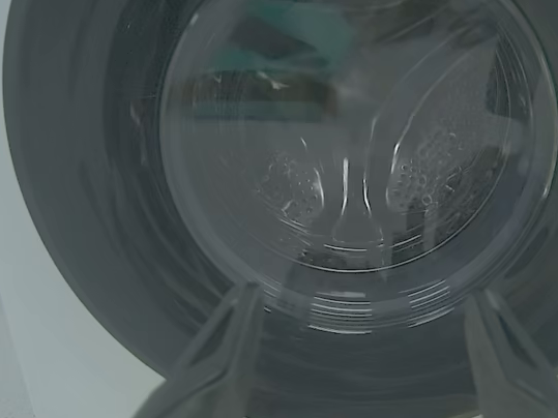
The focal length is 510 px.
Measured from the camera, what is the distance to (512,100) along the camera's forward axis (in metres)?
0.337

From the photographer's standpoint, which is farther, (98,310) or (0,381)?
(0,381)

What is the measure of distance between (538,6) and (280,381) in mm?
323

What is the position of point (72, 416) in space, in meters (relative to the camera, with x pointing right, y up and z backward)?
(-0.183, -0.188, -0.485)

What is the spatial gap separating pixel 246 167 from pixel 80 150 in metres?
0.109

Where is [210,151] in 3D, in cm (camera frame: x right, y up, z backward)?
(-4.8, 4.1, -39.1)

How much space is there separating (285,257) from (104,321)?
141 mm

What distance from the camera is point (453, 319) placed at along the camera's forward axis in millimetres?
379

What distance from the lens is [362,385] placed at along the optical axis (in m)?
0.396

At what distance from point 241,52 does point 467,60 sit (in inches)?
5.98

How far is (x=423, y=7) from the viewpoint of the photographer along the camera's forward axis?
325mm

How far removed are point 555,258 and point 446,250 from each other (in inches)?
3.35

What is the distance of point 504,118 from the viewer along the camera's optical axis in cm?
34.6

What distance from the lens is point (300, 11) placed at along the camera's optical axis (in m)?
0.342

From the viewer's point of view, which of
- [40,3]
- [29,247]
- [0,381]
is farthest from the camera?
[0,381]

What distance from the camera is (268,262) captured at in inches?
16.58

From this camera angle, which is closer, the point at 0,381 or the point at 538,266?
the point at 538,266

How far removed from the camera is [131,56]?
0.348 metres

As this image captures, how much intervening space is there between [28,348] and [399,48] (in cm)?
38.2

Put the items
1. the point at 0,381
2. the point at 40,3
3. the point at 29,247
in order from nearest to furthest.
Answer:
the point at 40,3 → the point at 29,247 → the point at 0,381

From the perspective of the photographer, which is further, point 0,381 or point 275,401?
point 0,381

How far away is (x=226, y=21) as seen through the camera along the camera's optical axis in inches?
13.70

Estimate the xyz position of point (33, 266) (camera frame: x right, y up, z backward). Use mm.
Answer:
(-185, -45, -426)
